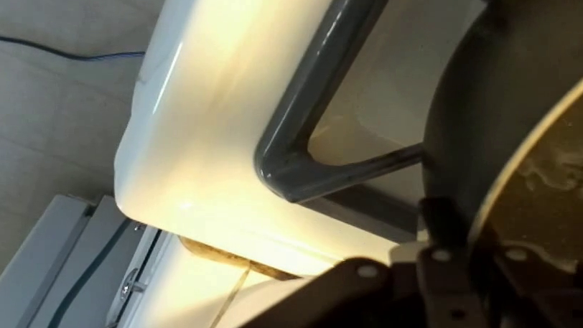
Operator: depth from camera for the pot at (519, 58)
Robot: 5.2 in
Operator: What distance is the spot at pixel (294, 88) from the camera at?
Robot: 9.1 in
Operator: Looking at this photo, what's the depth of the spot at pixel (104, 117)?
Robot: 50.8 in
